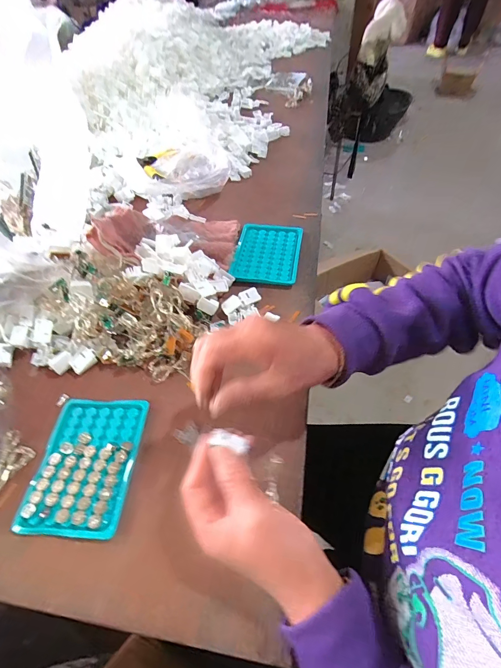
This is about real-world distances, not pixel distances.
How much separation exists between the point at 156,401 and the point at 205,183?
0.390 metres

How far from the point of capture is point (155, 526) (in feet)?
0.988

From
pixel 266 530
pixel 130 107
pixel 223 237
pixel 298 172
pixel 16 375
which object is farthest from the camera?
pixel 130 107

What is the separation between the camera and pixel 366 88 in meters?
1.436

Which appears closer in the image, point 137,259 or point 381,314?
point 381,314

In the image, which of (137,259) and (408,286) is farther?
(137,259)

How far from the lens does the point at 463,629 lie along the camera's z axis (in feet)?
0.609

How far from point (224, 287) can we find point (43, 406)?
256 millimetres

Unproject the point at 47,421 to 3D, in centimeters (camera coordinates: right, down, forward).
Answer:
(-22.4, 9.7, 37.8)

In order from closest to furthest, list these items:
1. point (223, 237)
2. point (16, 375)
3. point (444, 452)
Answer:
point (444, 452)
point (16, 375)
point (223, 237)

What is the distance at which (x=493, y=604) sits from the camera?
16.7 cm

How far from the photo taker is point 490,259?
31.5 centimetres

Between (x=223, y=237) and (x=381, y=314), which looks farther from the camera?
(x=223, y=237)

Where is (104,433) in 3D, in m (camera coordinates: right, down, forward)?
(-0.154, 0.104, 0.361)

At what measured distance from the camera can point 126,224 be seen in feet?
1.557

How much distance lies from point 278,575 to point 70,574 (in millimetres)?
182

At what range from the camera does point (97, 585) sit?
0.915 feet

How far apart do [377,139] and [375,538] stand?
253.2cm

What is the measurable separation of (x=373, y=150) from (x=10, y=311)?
2.436 metres

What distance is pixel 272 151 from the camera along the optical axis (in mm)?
739

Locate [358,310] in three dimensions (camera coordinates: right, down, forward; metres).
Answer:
(0.097, -0.021, 0.309)

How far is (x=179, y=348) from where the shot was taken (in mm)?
412

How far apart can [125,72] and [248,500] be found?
1034mm
